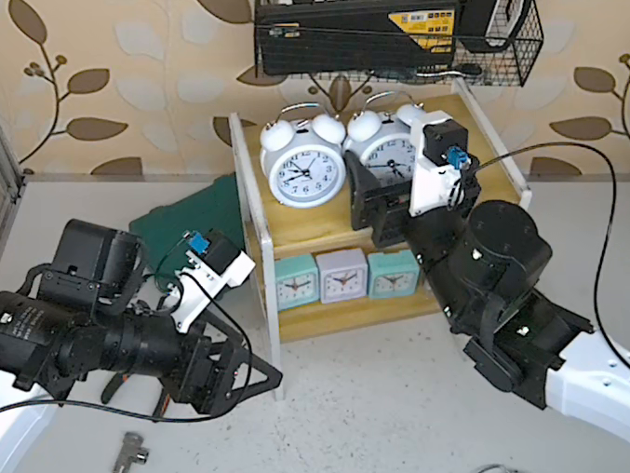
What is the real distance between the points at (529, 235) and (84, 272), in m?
0.351
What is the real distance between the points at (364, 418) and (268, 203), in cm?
38.5
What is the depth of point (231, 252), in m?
0.611
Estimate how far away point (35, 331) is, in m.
0.480
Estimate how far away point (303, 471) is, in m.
0.896
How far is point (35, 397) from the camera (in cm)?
46.2
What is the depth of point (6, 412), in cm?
44.8
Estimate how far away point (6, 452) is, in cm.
44.9
